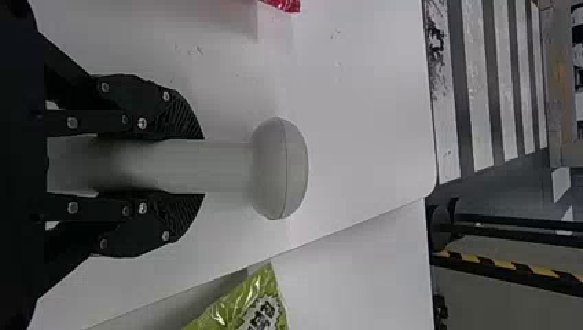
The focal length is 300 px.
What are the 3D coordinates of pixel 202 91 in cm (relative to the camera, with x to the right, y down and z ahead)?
(-7.1, -5.5, 22.8)

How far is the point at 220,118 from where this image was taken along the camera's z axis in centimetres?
23.7

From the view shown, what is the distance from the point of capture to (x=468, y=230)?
6.297 ft

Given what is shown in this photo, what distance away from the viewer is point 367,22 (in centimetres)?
36.9

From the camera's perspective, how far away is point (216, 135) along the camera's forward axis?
234 mm

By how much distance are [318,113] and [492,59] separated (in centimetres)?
362.7

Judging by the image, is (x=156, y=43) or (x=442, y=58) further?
(x=442, y=58)

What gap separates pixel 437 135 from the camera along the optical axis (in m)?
2.19

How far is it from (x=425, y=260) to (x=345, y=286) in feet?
0.73

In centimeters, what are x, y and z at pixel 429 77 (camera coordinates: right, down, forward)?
(96.5, -62.3, 214.9)

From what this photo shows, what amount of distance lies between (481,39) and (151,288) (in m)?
3.58

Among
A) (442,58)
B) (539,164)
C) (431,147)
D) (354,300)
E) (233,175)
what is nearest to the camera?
(233,175)

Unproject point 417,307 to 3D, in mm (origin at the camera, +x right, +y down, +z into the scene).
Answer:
(207, 246, 507)

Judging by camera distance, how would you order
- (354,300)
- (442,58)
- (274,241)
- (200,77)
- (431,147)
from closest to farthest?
1. (200,77)
2. (274,241)
3. (354,300)
4. (431,147)
5. (442,58)

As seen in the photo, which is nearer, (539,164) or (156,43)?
(156,43)

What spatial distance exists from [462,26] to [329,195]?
297.0cm

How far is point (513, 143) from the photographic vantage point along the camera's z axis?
139.33 inches

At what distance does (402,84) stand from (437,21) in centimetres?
229.4

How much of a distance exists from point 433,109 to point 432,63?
1.098 ft

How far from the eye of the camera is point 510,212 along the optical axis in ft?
11.08

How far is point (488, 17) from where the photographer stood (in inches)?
121.73

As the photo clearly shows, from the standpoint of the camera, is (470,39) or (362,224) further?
(470,39)

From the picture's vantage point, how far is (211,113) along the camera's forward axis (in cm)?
23.2
